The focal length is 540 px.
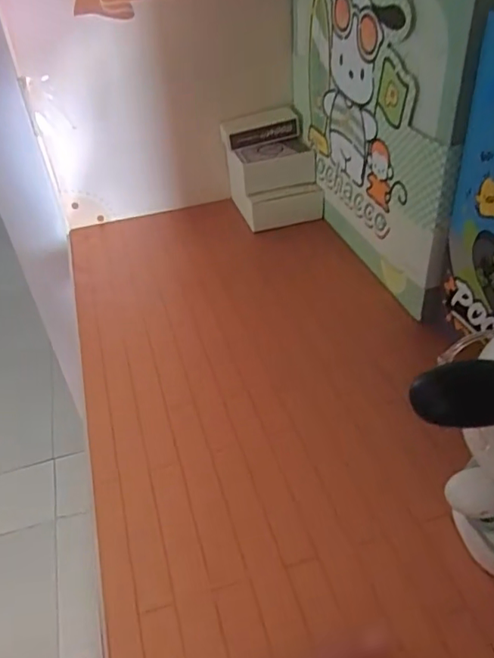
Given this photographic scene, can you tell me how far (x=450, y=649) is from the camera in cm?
27.8

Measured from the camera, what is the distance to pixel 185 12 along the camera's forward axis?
2.041 ft

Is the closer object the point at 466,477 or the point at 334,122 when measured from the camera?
the point at 466,477

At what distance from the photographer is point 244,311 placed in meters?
0.533

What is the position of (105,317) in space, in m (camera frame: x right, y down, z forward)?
(-0.141, -0.012, 0.541)

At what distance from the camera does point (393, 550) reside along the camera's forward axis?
12.83 inches

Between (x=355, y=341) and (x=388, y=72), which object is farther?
(x=355, y=341)

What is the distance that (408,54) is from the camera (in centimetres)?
41.2

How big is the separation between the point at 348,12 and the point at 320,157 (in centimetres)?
16.3

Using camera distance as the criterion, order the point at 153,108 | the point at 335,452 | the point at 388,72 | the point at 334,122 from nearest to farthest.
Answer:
1. the point at 335,452
2. the point at 388,72
3. the point at 334,122
4. the point at 153,108

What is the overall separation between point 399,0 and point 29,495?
2054mm

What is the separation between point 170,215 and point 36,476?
163.5cm

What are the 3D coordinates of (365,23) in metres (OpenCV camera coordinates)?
(0.099, -0.255, 0.458)

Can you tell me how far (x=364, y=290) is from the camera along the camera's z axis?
1.764 feet

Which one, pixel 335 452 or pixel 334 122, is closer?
pixel 335 452

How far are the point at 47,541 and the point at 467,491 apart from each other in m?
1.798

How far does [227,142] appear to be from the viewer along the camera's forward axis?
0.638 metres

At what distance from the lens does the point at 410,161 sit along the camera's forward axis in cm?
44.1

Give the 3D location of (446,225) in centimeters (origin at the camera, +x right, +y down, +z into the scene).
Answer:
(15.6, -8.1, 42.9)

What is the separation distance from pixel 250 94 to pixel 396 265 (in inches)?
19.91

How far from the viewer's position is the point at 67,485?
1895 millimetres

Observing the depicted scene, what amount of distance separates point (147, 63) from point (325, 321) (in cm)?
45.7

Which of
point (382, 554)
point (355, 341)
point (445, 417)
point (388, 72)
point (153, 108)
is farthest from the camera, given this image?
point (153, 108)
